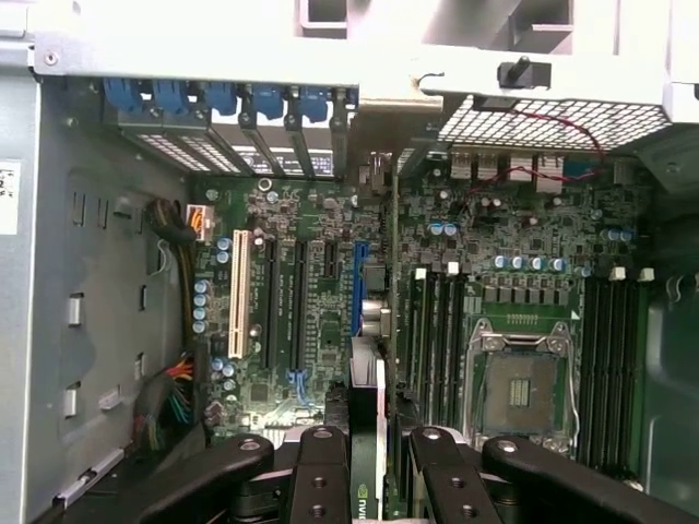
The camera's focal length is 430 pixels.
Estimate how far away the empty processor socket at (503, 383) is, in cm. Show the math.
True span ≈ 7.4 cm
Endpoints: (466, 383), (570, 383)
Span in pixels = 570 − 466 = 104 px
Depth = focal length × true span / span in pixels = 430 × 7.4 / 104 = 30.6 cm
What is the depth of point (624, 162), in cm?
27.6
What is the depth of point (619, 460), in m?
0.30
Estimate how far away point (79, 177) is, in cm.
17.8
